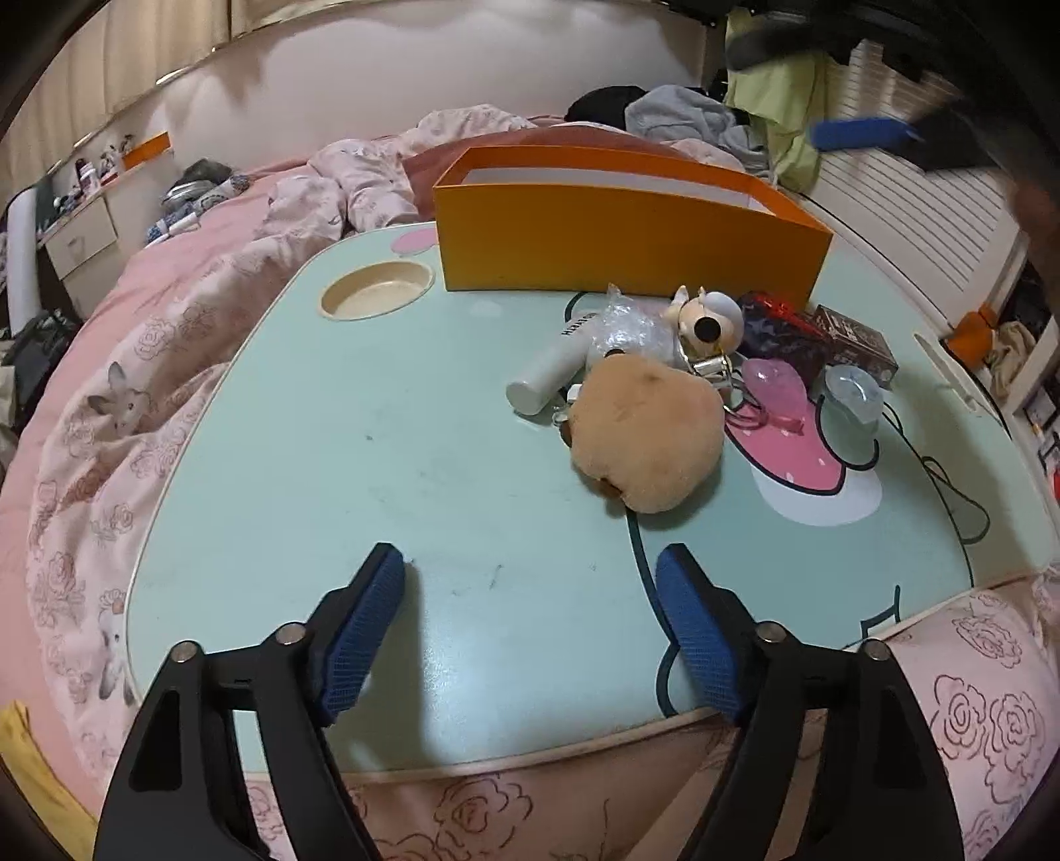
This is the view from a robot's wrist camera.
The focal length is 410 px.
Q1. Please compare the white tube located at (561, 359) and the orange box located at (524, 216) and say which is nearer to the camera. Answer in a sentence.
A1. Looking at the white tube located at (561, 359) and the orange box located at (524, 216), the camera sits closer to the white tube.

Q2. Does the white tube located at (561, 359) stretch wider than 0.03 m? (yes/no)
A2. No.

